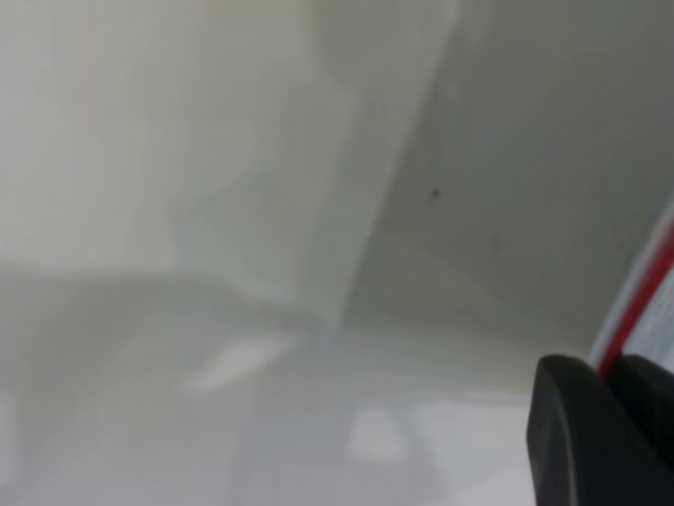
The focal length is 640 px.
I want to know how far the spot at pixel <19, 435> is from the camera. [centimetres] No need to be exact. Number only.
18
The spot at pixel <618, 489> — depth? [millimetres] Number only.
84
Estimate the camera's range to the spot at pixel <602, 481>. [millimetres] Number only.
86
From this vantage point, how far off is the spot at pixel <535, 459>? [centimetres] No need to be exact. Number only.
12
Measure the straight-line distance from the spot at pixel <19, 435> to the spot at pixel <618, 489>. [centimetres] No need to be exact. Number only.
16
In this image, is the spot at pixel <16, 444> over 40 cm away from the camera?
no
